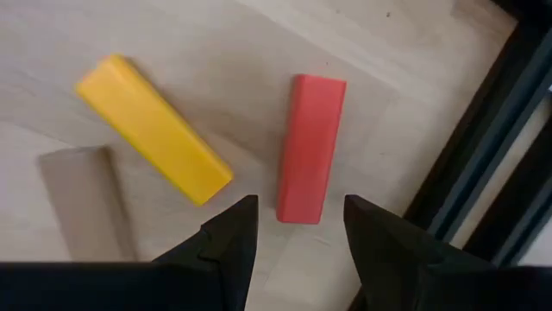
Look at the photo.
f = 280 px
Need depth of the red block at column 311, row 148 from the camera. I need it in millimetres. Just the number.
Answer: 139
What depth does the camera see pixel column 68, row 223 at? I need it in millimetres. Just the number.
Answer: 133
What's the depth to the yellow block at column 154, row 128? I need it in millimetres. Just the number.
Answer: 126
If I drew a straight line from pixel column 241, row 105 to the red block at column 311, row 148, how long would it be? I need it in millimetres. Just the number.
Answer: 41
Distance between pixel column 518, row 162 and pixel column 68, row 223 please
I need it in millimetres. Just the number.
Answer: 256
